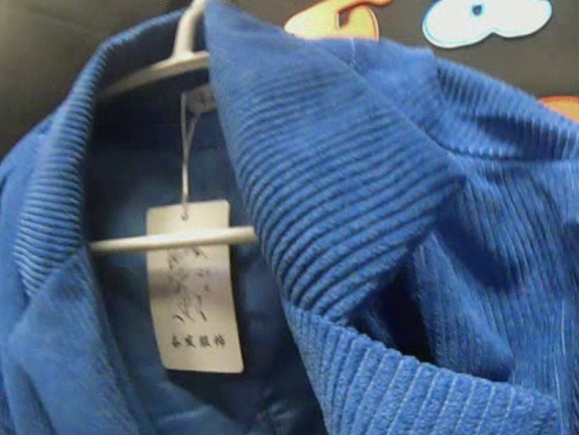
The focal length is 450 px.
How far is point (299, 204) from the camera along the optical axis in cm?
12.7

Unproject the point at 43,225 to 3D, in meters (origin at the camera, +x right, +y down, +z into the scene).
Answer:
(-0.122, 0.002, 0.190)

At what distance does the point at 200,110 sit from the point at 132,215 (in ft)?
0.243

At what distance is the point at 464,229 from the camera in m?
0.143

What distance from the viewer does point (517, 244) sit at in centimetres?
13.6

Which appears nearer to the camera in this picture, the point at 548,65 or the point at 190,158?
the point at 190,158

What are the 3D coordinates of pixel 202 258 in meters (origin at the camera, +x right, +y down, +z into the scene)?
(-0.044, 0.022, 0.218)

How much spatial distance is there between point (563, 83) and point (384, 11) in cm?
42.7

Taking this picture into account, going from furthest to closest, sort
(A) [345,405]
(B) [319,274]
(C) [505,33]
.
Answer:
(C) [505,33], (B) [319,274], (A) [345,405]

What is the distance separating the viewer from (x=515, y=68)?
61.7 cm

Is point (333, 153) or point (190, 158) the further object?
point (190, 158)

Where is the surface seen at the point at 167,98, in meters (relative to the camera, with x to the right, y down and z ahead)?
(-0.073, -0.076, 0.238)

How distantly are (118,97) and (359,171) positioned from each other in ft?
0.577

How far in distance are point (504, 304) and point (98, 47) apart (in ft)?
3.899

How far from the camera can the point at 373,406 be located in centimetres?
9.1

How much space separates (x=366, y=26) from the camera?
84.1 cm

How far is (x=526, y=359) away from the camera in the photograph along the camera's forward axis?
124 mm

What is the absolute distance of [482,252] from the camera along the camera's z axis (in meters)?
0.140

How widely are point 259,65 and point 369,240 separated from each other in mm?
89

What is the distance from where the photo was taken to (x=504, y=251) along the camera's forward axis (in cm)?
13.8

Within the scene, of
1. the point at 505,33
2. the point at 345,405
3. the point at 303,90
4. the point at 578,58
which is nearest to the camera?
the point at 345,405

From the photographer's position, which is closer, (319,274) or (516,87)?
(319,274)

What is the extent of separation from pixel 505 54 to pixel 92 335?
729mm
